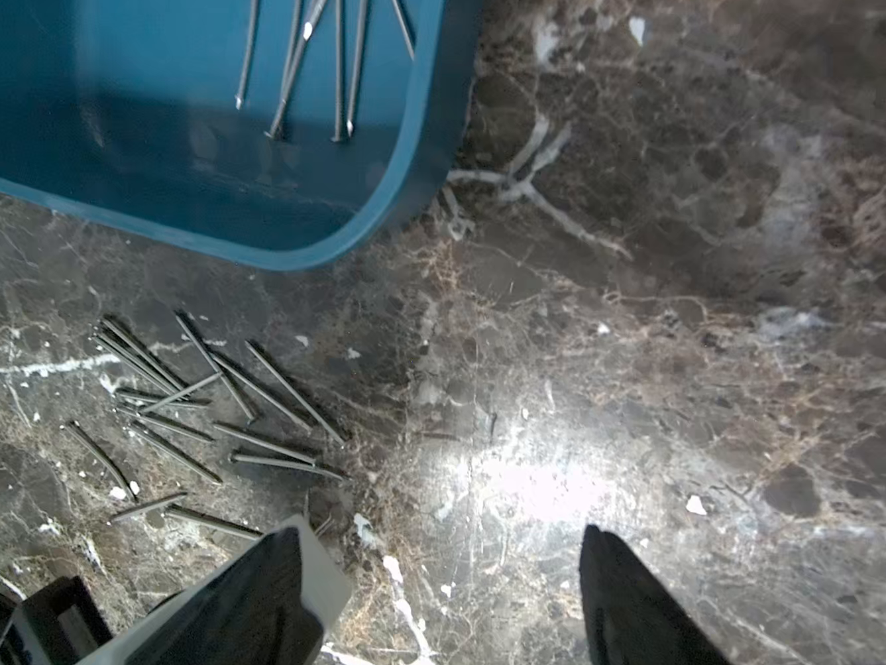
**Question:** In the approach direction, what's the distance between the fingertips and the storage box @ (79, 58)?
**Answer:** Approx. 20.3 cm.

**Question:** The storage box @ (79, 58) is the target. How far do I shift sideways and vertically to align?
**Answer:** Left by 19.3 cm, up by 8.7 cm.

